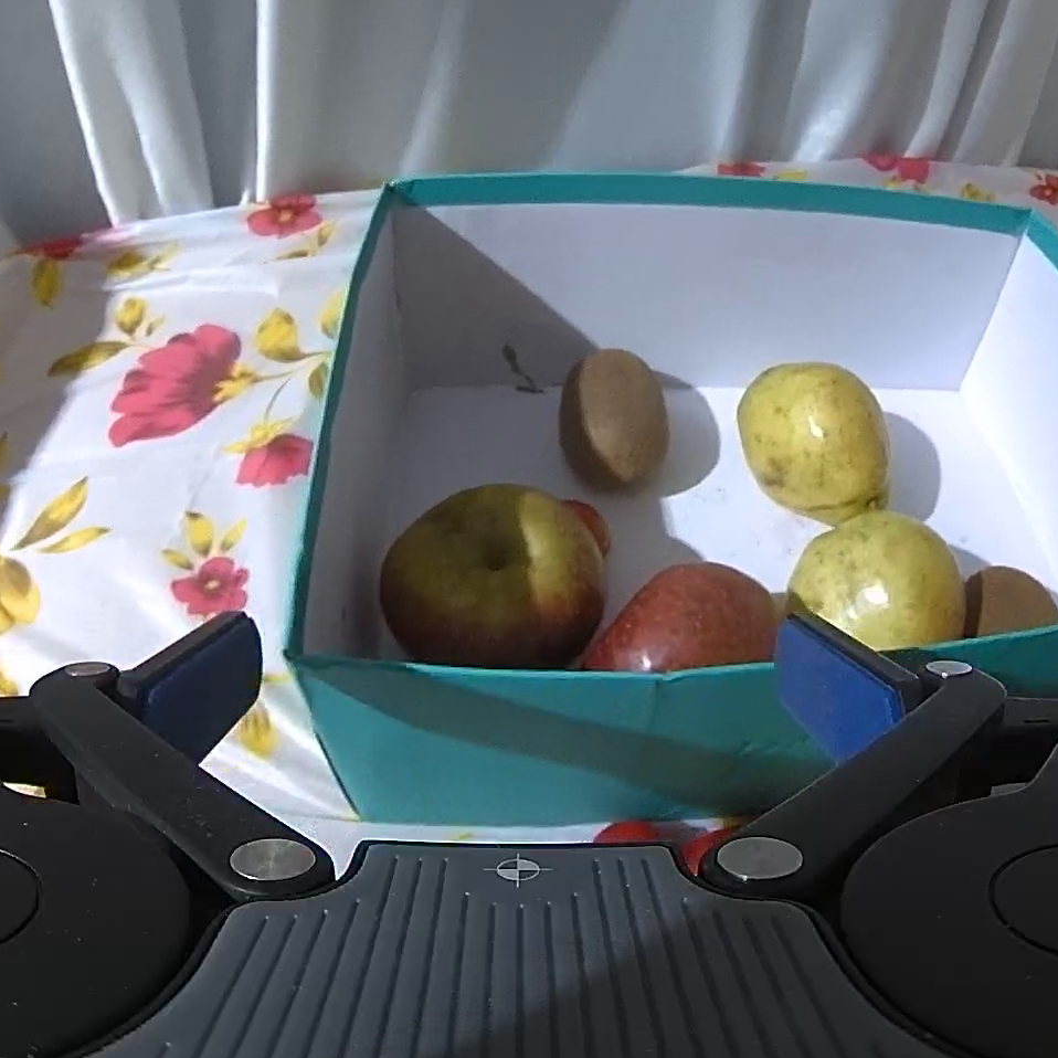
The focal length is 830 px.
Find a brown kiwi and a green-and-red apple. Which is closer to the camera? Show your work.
Brown kiwi: at (612, 413), depth ≈ 31.6 cm
Green-and-red apple: at (495, 572), depth ≈ 23.7 cm
Depths: 23.7 < 31.6
Closer to the camera: green-and-red apple
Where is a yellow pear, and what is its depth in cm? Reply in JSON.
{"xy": [812, 443], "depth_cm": 28.6}
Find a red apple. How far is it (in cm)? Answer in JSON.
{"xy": [683, 619], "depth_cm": 21.4}
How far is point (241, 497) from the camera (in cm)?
32.9
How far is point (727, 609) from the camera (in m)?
0.216
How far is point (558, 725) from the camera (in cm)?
17.2
